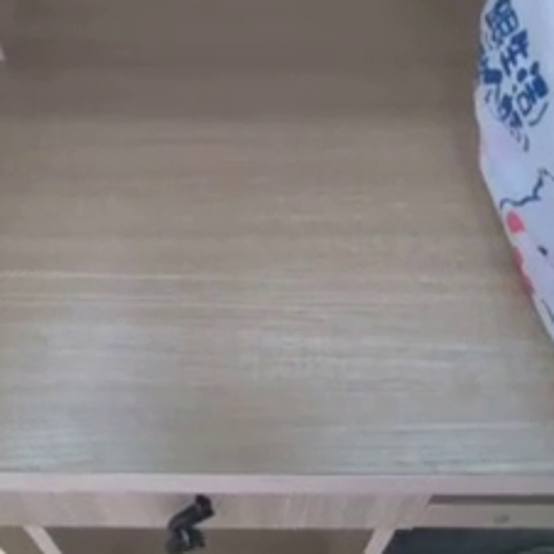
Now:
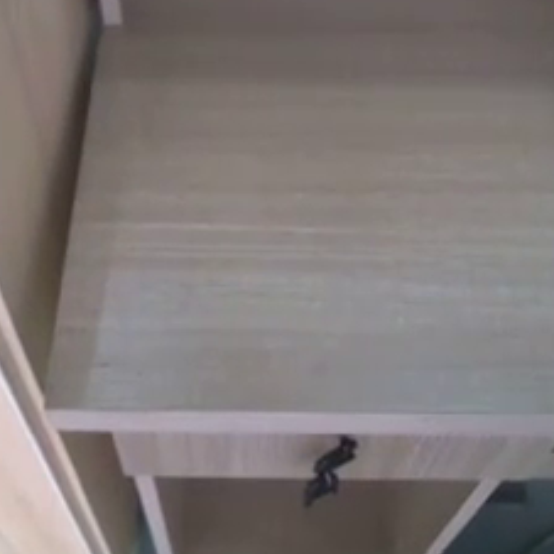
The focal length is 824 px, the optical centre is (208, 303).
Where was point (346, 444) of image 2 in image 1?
[200, 503]
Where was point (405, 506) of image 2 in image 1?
[330, 541]
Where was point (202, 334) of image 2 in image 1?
[49, 390]
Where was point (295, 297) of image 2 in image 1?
[149, 350]
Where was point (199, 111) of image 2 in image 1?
[73, 151]
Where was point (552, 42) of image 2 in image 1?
[445, 75]
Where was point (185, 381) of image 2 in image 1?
[26, 440]
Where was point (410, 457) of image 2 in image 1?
[285, 509]
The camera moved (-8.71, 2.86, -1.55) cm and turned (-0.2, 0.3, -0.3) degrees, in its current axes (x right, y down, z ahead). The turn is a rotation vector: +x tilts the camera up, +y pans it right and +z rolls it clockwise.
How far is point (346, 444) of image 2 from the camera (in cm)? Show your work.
In image 1: (200, 503)
Lens distortion: small
With the camera's turn undone = (200, 503) rotated by (0.2, -0.3, 0.3) degrees = (195, 500)
Disparity in x = 195 - 346 = -151 px
Pixels from centre = 195 - 208 = -13 px
Depth = (focal length * move right - pixels from centre * move ahead) / disparity = (824 * (-8.71) - (-13) * (-1.55)) / (-151) = (-7177.04 - 20.15) / (-151) = -7197.19 / (-151) = 47.7 cm
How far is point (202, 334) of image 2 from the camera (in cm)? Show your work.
In image 1: (49, 390)
Lens distortion: small
With the camera's turn undone = (49, 390) rotated by (0.2, -0.3, 0.3) degrees = (44, 386)
Disparity in x = 44 - 202 = -158 px
Pixels from centre = 44 - 208 = -164 px
Depth = (focal length * move right - pixels from centre * move ahead) / disparity = (824 * (-8.71) - (-164) * (-1.55)) / (-158) = (-7177.04 - 254.2) / (-158) = -7431.24 / (-158) = 47.0 cm
